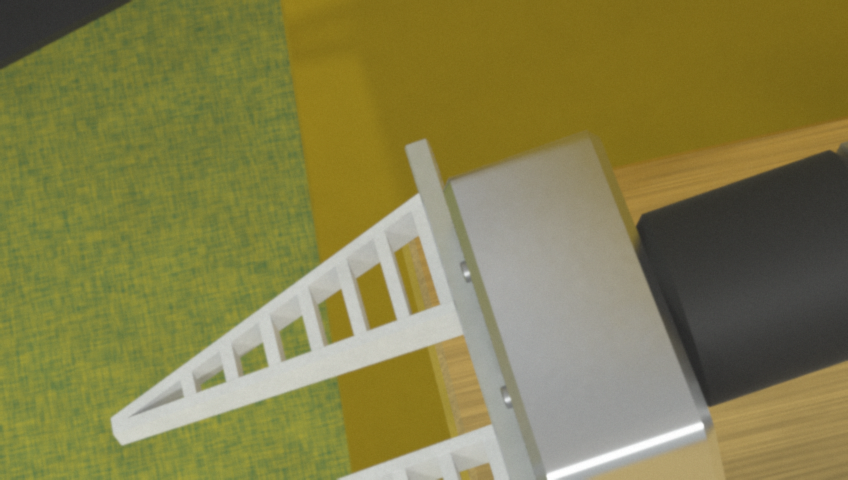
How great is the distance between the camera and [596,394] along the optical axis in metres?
0.385

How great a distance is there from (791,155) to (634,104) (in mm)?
378

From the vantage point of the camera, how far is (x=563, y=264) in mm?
405

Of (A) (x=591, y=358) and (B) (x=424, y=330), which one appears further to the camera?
(B) (x=424, y=330)

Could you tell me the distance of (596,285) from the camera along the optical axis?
0.400 m

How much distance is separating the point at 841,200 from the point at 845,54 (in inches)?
22.18

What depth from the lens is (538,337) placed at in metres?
0.396

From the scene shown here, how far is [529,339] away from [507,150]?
0.554 m

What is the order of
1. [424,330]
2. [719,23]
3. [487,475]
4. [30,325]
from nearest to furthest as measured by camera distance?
1. [424,330]
2. [487,475]
3. [719,23]
4. [30,325]

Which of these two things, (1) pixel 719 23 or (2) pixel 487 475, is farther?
(1) pixel 719 23

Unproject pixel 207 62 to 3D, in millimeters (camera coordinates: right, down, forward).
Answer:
(-190, -156, 1635)

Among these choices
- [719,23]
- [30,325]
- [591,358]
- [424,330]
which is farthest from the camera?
[30,325]

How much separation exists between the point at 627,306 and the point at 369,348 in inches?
2.59

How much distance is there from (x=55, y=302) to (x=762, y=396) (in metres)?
1.088

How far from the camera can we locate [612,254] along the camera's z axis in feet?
1.323

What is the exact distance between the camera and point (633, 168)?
557mm

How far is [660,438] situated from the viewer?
0.378m

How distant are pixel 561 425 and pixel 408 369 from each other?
2.609ft

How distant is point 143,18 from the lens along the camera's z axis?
165.6 centimetres

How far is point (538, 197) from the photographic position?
416mm

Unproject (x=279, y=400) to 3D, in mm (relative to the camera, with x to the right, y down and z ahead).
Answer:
(-116, 129, 1495)

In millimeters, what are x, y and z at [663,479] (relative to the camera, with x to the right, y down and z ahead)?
(50, 50, 388)

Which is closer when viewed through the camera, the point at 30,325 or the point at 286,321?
the point at 286,321
